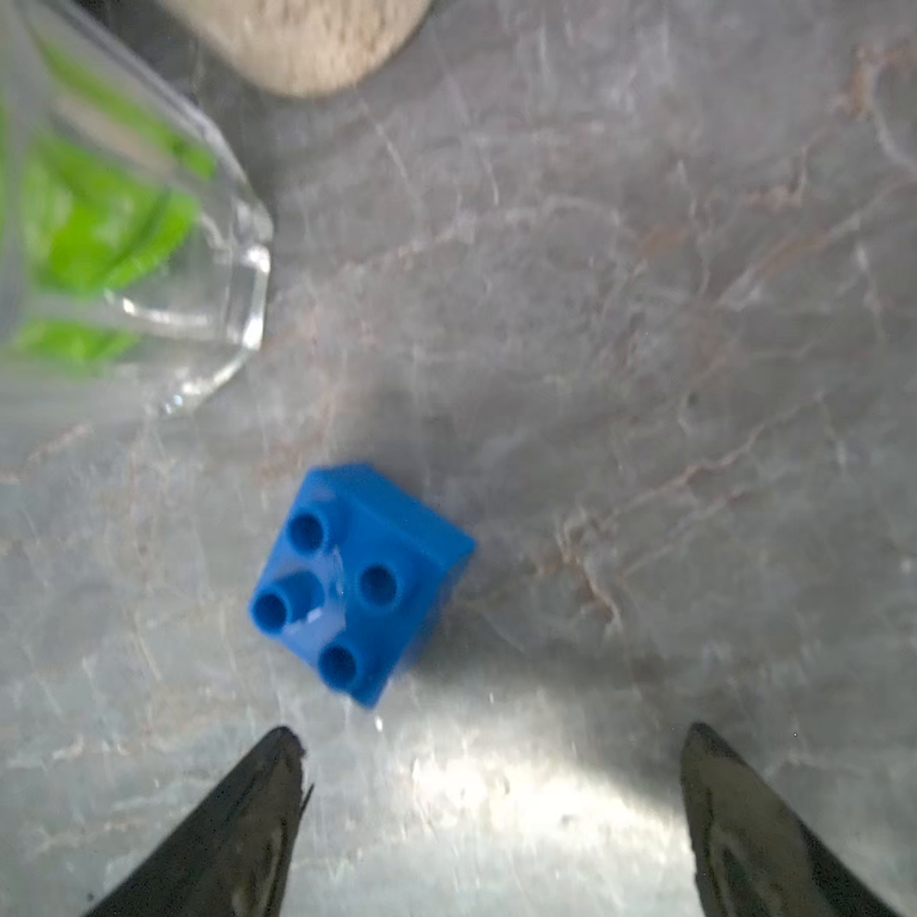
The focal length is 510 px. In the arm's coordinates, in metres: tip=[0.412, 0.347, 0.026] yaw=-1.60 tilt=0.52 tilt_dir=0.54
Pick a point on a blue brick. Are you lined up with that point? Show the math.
Blue brick: pixel (360, 583)
Going straight down, the gripper lands at: (513, 714)
Gap right in the picture ≈ -0.021 m
Gap up in the picture ≈ 0.030 m
Picture right, in the arm's axes = (cos(yaw), sin(yaw)) = (cos(-1.60), sin(-1.60)) = (-0.029, -1.000)
Picture up, in the arm's axes = (-sin(yaw), cos(yaw)) = (1.000, -0.029)
Move = gap right × picture right + gap up × picture up = -0.021 × (-0.029, -1.000) + 0.030 × (1.000, -0.029) = (0.031, 0.020) m
Goal = tip + move = (0.412, 0.347) + (0.031, 0.020) = (0.443, 0.367) m
Distance to move = √(0.031² + 0.020²) = 0.037 m
Lined up (within 0.02 m)? 0.037 ≥ 0.02, so no
